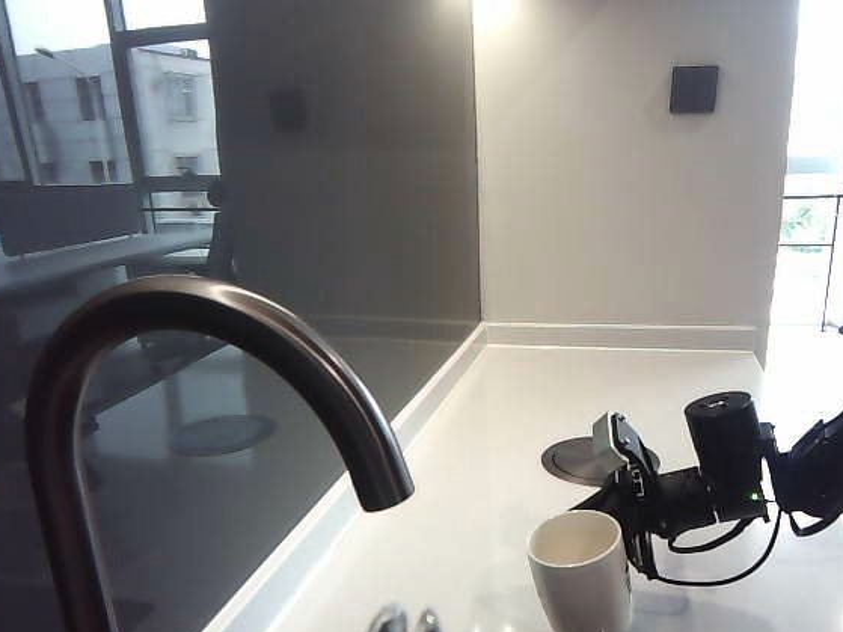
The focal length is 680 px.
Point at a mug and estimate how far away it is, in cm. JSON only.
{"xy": [575, 549], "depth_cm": 66.4}
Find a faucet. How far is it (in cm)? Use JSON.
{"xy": [213, 308], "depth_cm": 28.7}
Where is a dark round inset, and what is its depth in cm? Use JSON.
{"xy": [226, 433], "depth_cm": 65.3}
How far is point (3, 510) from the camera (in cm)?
42.2
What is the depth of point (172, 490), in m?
0.578
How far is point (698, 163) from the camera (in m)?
1.445
